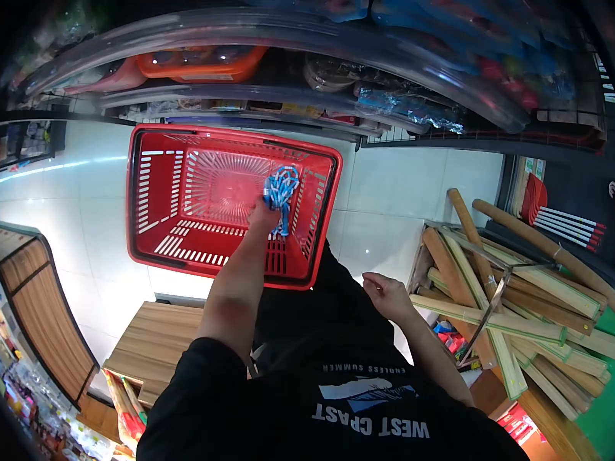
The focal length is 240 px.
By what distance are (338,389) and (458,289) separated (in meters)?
1.073

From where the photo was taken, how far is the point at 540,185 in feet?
3.333

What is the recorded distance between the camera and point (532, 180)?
101.4cm

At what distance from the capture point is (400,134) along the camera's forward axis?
666 millimetres

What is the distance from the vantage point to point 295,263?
59.5 centimetres

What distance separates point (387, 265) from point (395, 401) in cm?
126.8

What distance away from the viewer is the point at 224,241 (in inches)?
24.75

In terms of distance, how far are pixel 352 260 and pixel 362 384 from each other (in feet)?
3.842

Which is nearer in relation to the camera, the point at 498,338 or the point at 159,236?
the point at 159,236

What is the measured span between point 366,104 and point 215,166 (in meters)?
0.471

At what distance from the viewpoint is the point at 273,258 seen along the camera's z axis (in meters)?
0.605

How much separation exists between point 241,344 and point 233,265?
16.5 centimetres

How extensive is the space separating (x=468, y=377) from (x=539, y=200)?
1.528m

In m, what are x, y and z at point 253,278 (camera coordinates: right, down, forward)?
(-0.096, 0.084, 0.405)

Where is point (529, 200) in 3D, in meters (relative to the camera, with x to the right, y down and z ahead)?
(1.469, -0.216, 1.041)

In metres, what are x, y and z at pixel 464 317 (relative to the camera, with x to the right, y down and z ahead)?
(0.760, 0.428, 0.913)

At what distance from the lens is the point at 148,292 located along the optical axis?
119.2 cm

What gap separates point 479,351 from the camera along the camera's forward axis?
2.637 ft

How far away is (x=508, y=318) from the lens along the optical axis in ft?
2.552
